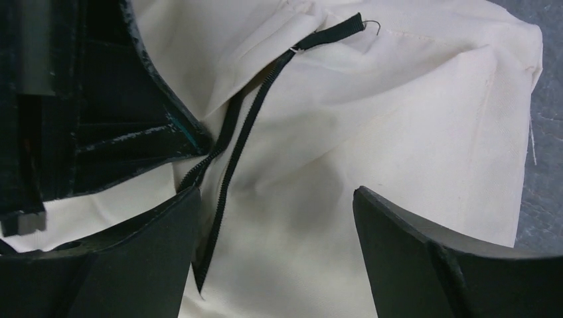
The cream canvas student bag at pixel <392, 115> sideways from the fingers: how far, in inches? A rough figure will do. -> right 3
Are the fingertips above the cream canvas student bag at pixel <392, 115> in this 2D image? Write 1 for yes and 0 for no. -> 0
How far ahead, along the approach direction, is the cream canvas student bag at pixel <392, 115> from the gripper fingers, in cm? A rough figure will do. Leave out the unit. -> 6
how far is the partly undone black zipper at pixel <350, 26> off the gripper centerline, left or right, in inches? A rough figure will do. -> right 2
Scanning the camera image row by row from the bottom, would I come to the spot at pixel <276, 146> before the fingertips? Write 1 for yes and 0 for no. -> 0
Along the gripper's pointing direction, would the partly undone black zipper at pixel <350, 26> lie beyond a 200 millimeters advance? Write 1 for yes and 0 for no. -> 0
